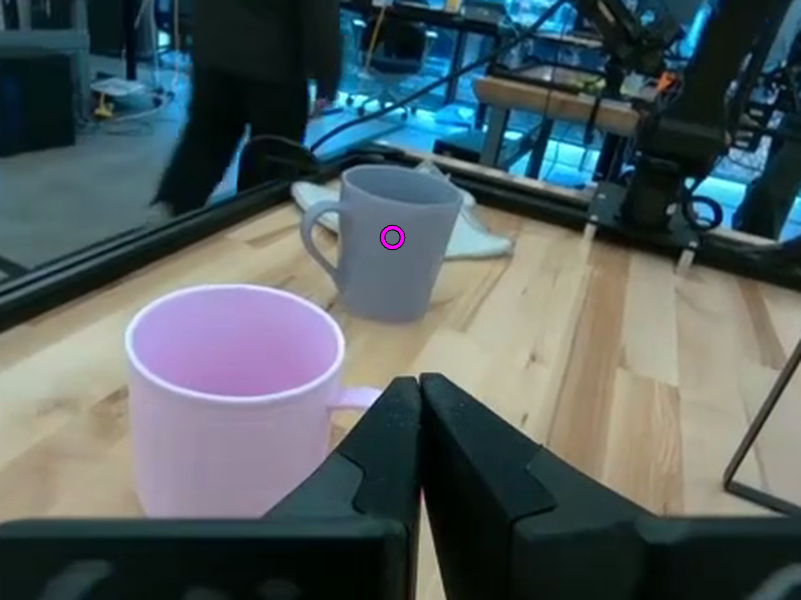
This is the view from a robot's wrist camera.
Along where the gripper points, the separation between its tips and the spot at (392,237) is 30.0 cm.
